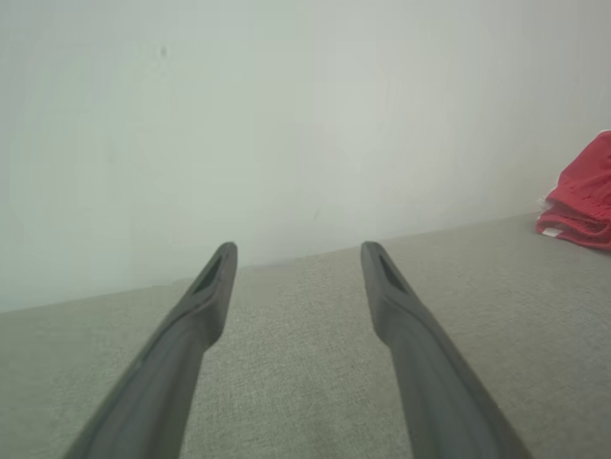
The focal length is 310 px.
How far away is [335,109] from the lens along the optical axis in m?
0.49

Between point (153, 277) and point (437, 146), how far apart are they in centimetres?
53.3

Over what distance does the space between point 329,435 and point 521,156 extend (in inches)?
26.70

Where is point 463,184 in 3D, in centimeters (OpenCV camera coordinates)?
(30.6, -8.7, 60.7)

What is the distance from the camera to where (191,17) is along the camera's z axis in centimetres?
38.3

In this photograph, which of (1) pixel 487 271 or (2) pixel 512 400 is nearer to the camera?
(2) pixel 512 400

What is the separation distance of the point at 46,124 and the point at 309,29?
36.5 cm

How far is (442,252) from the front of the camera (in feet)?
1.11

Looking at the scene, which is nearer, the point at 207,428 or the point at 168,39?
the point at 207,428

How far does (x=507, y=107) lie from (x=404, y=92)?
22.4cm

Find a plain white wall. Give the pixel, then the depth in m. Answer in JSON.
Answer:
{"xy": [142, 128], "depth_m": 0.395}

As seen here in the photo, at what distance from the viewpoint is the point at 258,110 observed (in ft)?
1.46

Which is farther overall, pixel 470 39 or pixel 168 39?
pixel 470 39

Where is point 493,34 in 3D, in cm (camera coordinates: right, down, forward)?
(31.8, -33.1, 52.7)

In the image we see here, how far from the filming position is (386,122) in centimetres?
52.4

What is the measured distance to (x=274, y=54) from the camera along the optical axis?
0.43m

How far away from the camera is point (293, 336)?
0.720 feet

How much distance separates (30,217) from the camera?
372mm
